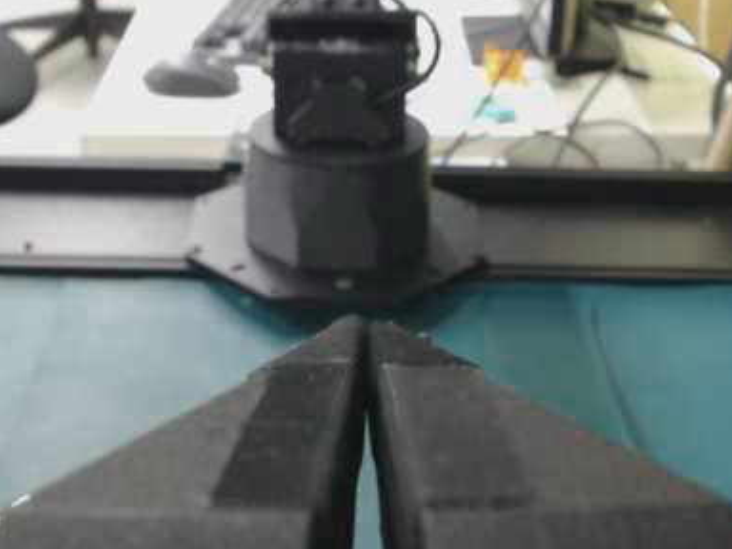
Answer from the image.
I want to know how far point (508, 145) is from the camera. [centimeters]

Roughly 133.4 cm from the viewpoint.

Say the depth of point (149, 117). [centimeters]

The camera is 138.7 cm from point (149, 117).

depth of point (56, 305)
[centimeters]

79.6 cm, roughly.

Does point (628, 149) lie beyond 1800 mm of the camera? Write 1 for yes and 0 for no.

0

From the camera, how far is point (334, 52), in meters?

Point (334, 52) sits about 0.808 m away.

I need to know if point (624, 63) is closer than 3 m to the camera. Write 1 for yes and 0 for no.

1

